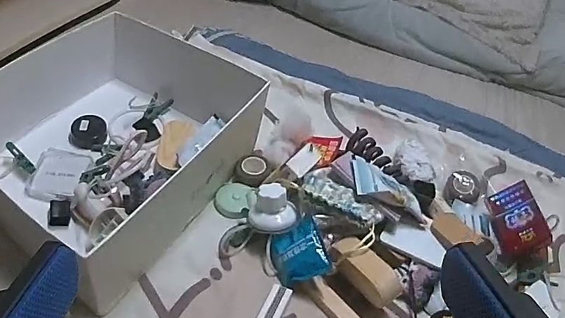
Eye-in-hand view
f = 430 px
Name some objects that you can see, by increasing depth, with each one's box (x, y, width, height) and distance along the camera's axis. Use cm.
1. wooden block: [332, 238, 71, 71], 36.6 cm
2. blue snack packet: [270, 217, 64, 70], 39.5 cm
3. red box: [486, 181, 66, 80], 41.7 cm
4. wooden block: [431, 211, 62, 43], 42.3 cm
5. brown tape roll: [233, 153, 40, 34], 52.1 cm
6. wooden block: [157, 120, 38, 51], 54.2 cm

